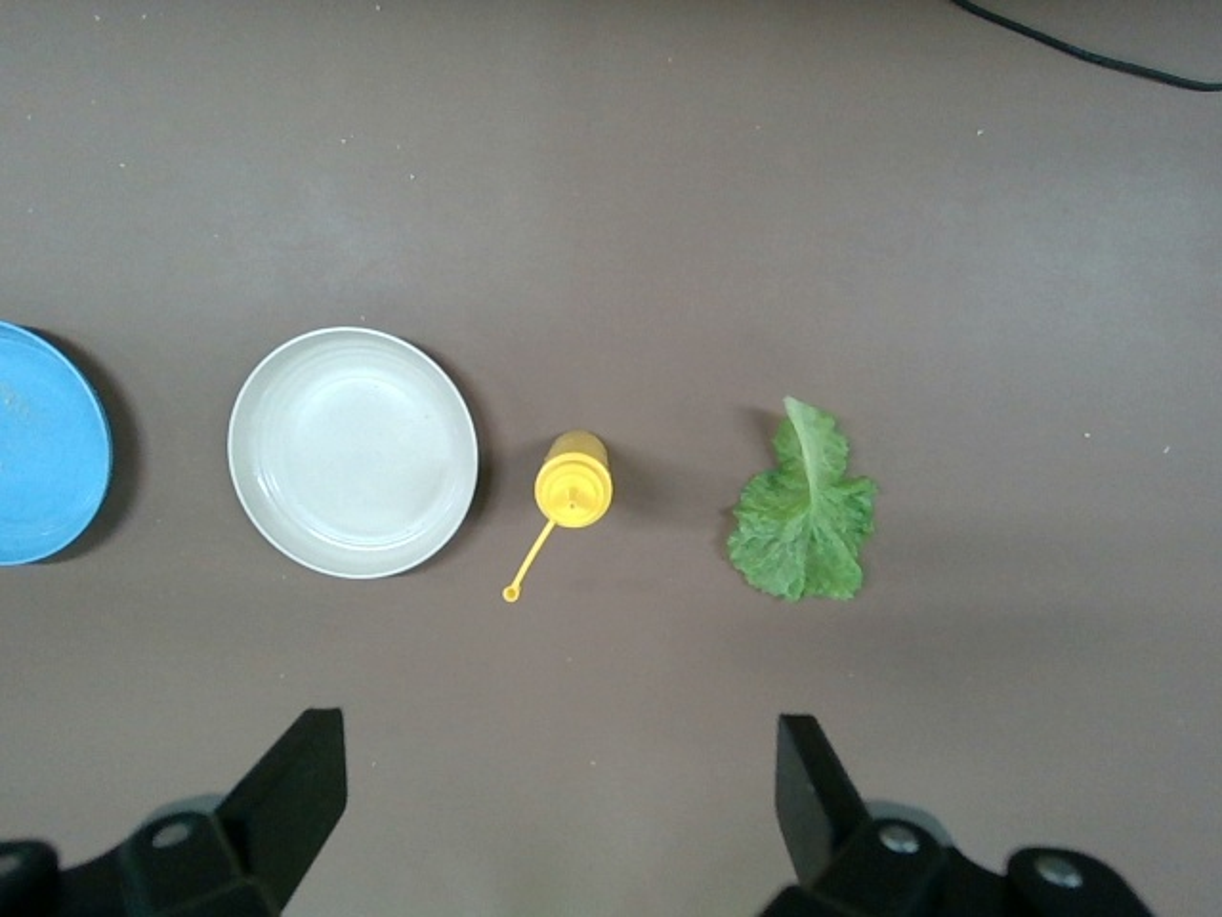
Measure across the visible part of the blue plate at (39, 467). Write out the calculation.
Real size ≈ 16.5 cm
Opposite edges: (57, 348), (57, 553)
Size in pixels = 553 − 348 = 205 px
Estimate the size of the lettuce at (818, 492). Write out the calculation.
Real size ≈ 14.2 cm
Opposite edges: (777, 597), (843, 432)
Size in pixels = √((843 − 777)² + (597 − 432)²) = 178 px
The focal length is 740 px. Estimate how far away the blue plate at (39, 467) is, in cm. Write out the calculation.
Distance = focal length × real size ÷ size in pixels = 740 × 16.5 ÷ 205 = 59.6 cm
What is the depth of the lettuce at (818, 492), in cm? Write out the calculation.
Distance = focal length × real size ÷ size in pixels = 740 × 14.2 ÷ 178 = 59.0 cm
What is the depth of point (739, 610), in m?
0.613
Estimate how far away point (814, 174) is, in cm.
56.0
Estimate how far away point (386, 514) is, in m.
0.602
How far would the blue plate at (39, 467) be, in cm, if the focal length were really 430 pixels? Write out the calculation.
Distance = focal length × real size ÷ size in pixels = 430 × 16.5 ÷ 205 = 34.6 cm
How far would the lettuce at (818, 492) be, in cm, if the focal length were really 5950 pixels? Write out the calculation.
Distance = focal length × real size ÷ size in pixels = 5950 × 14.2 ÷ 178 = 474.7 cm
